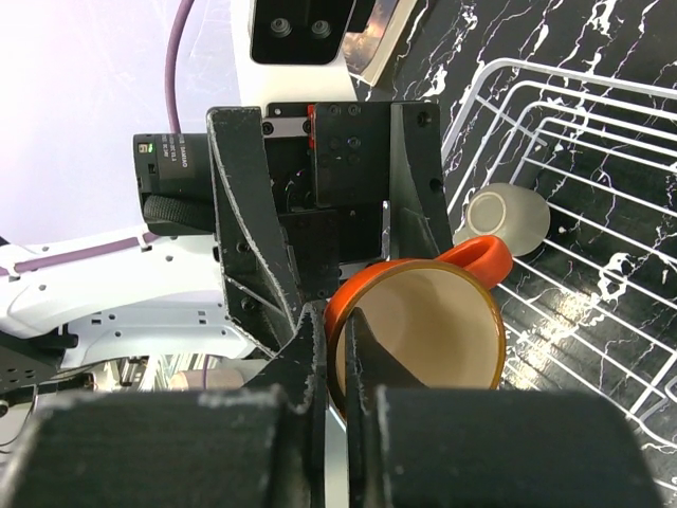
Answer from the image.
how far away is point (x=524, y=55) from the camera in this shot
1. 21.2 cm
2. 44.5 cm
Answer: 2.
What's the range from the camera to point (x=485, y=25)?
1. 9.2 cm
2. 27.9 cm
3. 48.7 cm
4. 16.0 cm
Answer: 3.
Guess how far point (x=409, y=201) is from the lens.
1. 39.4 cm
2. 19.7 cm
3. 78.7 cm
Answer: 2.
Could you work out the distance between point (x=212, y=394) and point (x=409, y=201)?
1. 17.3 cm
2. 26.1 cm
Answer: 1.
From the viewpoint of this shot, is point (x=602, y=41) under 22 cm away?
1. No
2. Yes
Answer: 1.
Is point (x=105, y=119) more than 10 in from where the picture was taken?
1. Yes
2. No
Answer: 1.
